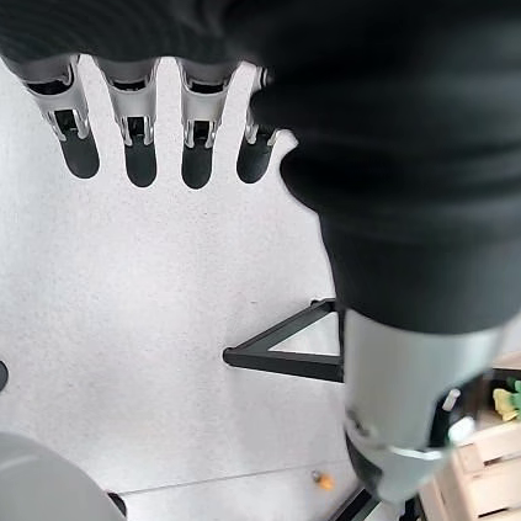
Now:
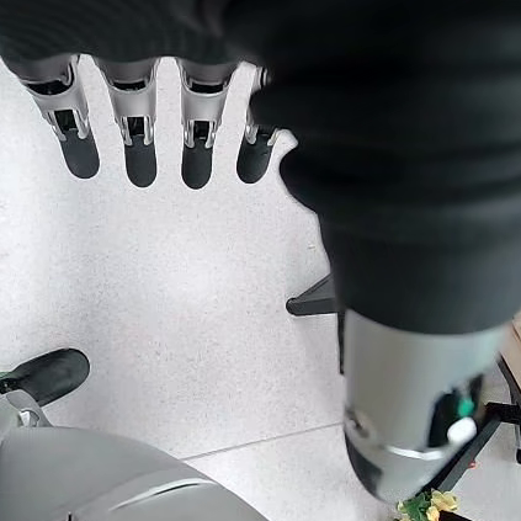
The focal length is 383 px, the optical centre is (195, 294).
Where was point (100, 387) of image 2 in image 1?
[23, 413]
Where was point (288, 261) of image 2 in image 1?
[233, 313]
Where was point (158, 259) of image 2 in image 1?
[111, 289]
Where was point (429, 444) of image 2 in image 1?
on the gripper
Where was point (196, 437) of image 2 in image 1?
[113, 475]
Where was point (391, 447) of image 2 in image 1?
on the gripper
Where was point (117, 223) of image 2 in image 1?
[77, 246]
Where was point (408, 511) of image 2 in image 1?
out of view
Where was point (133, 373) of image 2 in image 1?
[62, 401]
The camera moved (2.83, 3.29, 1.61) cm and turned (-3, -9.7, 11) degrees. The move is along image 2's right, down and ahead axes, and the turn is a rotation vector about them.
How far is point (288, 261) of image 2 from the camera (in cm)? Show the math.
Same point in image 1: (233, 313)
Lens distortion: small
Corrected for the turn = (233, 313) rotated by (3, 9.7, -11) degrees = (301, 279)
Disparity in y = 279 - 261 = 18 px
Pixels from centre = 279 - 294 = -15 px
Depth = (focal length * move down - pixels from centre * move ahead) / disparity = (383 * 3.29 - (-15) * 1.61) / 18 = (1260.07 - (-24.15)) / 18 = 1284.22 / 18 = 71.3 cm
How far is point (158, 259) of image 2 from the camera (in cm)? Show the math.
Same point in image 1: (111, 289)
Lens distortion: small
Corrected for the turn = (111, 289) rotated by (3, 9.7, -11) degrees = (175, 279)
Disparity in y = 279 - 259 = 20 px
Pixels from centre = 279 - 294 = -15 px
Depth = (focal length * move down - pixels from centre * move ahead) / disparity = (383 * 3.29 - (-15) * 1.61) / 20 = (1260.07 - (-24.15)) / 20 = 1284.22 / 20 = 64.2 cm
